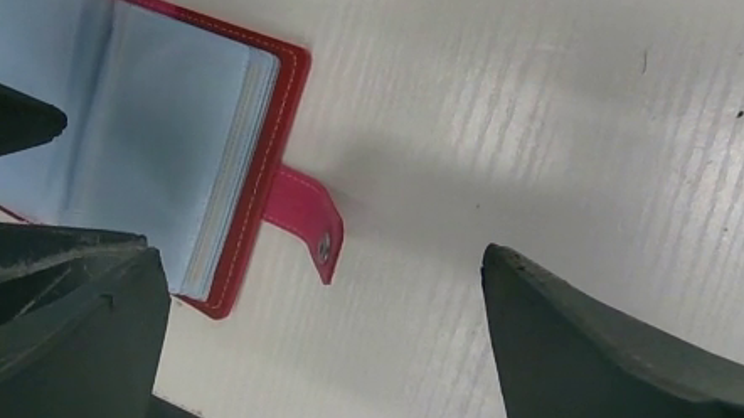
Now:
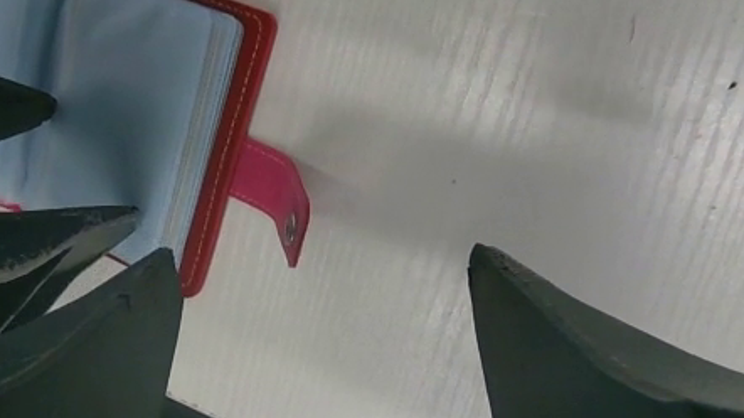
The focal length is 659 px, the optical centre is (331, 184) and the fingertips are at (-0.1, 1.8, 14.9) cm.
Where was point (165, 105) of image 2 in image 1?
[201, 136]
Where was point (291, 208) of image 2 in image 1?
[324, 230]
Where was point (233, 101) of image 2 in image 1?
[267, 131]
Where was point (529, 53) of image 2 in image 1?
[548, 84]
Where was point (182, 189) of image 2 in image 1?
[217, 214]
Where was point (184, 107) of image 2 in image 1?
[219, 137]
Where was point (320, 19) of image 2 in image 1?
[351, 54]
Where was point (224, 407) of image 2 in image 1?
out of view
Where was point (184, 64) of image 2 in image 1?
[222, 97]
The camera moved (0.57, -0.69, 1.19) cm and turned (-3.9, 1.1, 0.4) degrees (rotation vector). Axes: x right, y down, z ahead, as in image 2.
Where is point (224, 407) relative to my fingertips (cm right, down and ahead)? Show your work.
In image 1: out of view, so can't triangulate
Depth by eye ≈ 24.0 cm
Right of the camera = (x - centre x) · depth / focal length = (224 - 331) · 24.0 / 659 = -3.9 cm
Down from the camera = (y - centre y) · depth / focal length = (407 - 184) · 24.0 / 659 = 8.1 cm
Offset = (right, down, depth) - fingertips = (-3.9, 8.1, 24.0) - (-0.1, 1.8, 14.9) = (-3.8, 6.3, 9.1) cm
Between the fingers? no
